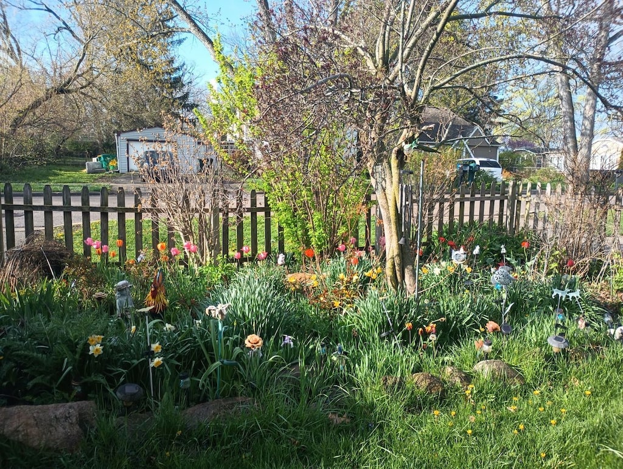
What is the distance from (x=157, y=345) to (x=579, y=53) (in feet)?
16.5

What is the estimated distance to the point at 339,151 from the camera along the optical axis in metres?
5.77

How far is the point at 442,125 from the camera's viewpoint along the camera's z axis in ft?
22.4

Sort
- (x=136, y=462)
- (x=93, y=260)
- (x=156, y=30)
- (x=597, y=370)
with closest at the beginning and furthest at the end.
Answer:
1. (x=136, y=462)
2. (x=597, y=370)
3. (x=93, y=260)
4. (x=156, y=30)

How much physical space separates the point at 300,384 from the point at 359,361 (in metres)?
0.55

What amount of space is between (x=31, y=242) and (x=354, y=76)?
3.71 metres

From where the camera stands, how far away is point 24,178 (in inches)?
923

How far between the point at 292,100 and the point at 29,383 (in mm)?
2509

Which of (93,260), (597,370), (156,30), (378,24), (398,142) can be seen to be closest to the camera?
(597,370)

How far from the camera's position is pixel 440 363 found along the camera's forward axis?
131 inches

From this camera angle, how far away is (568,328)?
379cm

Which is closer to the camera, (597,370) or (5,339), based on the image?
(5,339)

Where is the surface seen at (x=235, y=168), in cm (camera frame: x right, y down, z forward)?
(-103, -90, 630)

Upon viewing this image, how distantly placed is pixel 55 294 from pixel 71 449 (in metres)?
2.16

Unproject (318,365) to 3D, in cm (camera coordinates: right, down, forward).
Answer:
(5, 88, 308)

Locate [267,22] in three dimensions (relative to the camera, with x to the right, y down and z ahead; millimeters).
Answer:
(-465, -2230, 4863)

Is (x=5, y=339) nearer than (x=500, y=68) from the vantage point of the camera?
Yes

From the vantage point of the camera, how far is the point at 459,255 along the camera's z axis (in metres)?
4.16

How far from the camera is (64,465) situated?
7.06 ft

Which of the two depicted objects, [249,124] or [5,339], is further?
[249,124]

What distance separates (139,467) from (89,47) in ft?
68.4

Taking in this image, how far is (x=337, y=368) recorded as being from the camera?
3.11 metres

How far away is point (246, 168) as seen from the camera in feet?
21.4
